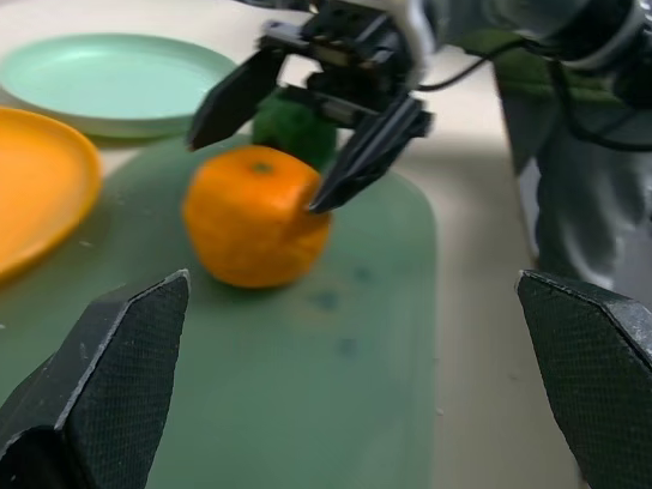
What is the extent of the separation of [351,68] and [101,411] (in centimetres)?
21.2

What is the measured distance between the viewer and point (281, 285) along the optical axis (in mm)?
237

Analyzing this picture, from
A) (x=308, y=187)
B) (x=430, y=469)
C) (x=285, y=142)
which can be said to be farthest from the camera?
(x=285, y=142)

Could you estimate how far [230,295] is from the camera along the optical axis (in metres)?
0.23

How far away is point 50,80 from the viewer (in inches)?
14.81

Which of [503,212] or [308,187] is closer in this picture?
[308,187]

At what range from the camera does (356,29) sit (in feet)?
0.74

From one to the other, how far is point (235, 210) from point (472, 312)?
0.13 m

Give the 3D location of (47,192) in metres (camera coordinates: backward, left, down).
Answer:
(-0.261, 0.158, -0.030)

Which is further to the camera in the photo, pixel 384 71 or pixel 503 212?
pixel 503 212

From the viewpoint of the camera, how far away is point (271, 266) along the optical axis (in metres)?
0.21

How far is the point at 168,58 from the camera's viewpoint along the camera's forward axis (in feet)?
1.46

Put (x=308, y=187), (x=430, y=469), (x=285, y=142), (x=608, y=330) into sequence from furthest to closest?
(x=285, y=142) > (x=308, y=187) > (x=430, y=469) > (x=608, y=330)

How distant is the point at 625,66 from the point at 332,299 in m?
0.24

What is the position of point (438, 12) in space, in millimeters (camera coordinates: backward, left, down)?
(-243, -58, -120)

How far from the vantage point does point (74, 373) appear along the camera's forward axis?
60 millimetres

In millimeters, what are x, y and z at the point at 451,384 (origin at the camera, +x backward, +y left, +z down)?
(-209, -55, 61)

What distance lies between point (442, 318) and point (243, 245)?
108 mm

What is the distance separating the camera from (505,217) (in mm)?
327

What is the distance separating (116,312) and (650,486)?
79mm

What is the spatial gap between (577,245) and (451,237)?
621 mm

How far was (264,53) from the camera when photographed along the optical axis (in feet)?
0.85

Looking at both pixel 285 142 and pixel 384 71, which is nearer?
pixel 384 71
